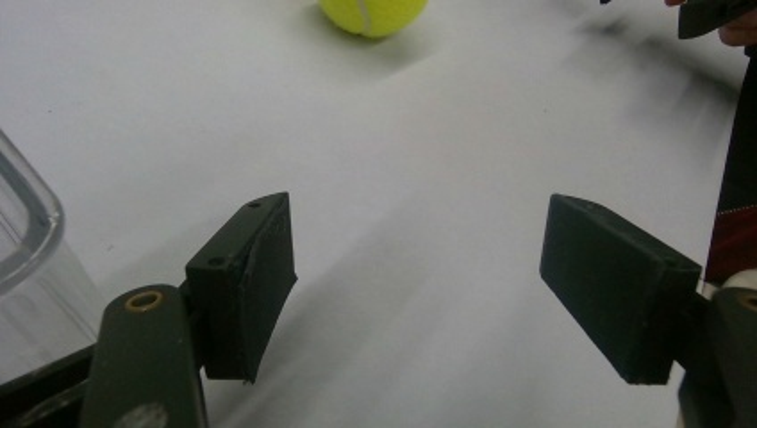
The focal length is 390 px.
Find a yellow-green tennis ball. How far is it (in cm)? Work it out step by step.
Pixel: (372, 18)
Endpoints: (331, 18), (415, 18)
Size in the image = 415 - 331 = 84 px
Actual size ≈ 4.4 cm
Depth = focal length * actual size / size in the image = 390 * 4.4 / 84 = 20.4 cm
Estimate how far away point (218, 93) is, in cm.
17.3
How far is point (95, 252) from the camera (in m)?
0.123
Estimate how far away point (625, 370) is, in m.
0.074
